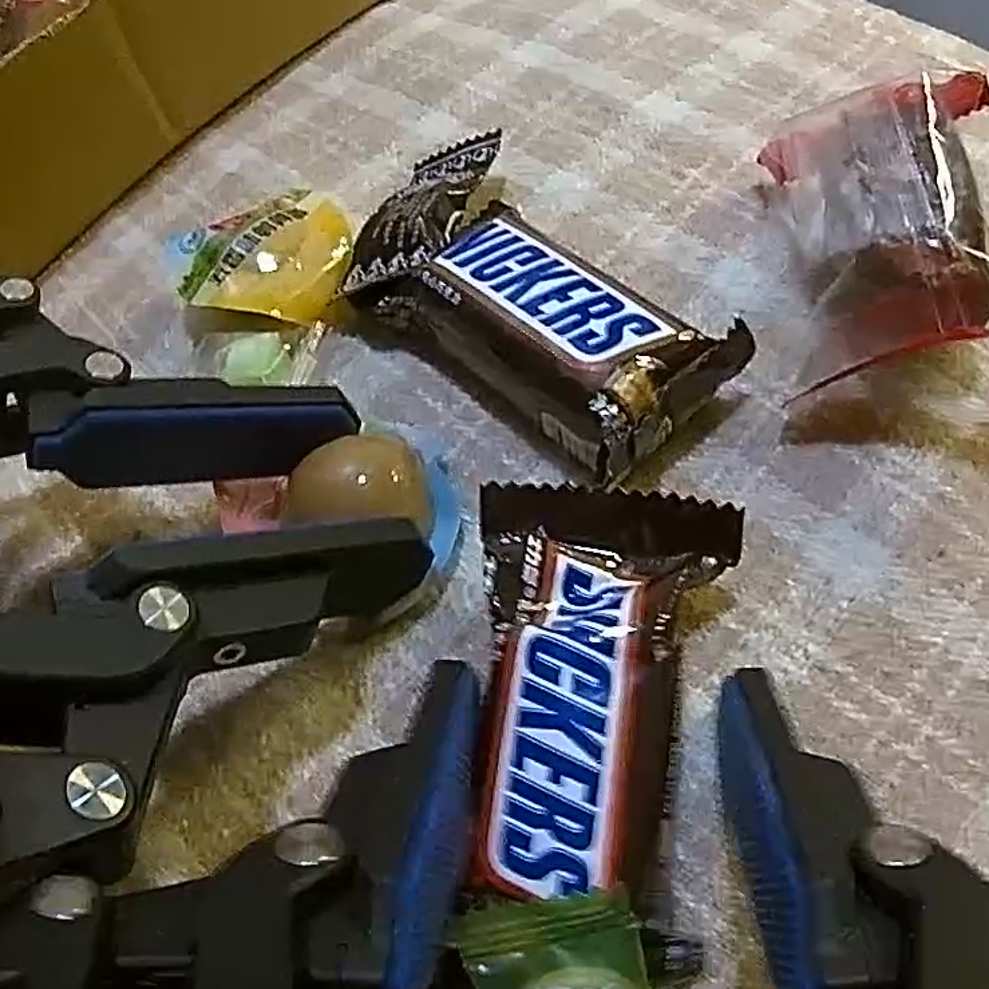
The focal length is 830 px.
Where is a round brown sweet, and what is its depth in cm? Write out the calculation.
Position in the image: (357, 477)
Edges: (291, 474), (429, 486)
Size in pixels = √((429 − 291)² + (486 − 474)²) = 139 px
Actual size ≈ 2.4 cm
Distance from the camera = focal length × actual size ÷ size in pixels = 830 × 2.4 ÷ 139 = 14.3 cm
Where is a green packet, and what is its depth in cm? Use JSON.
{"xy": [558, 972], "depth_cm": 9.4}
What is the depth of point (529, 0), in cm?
22.9
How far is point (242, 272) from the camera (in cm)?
16.2
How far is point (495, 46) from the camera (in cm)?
21.7
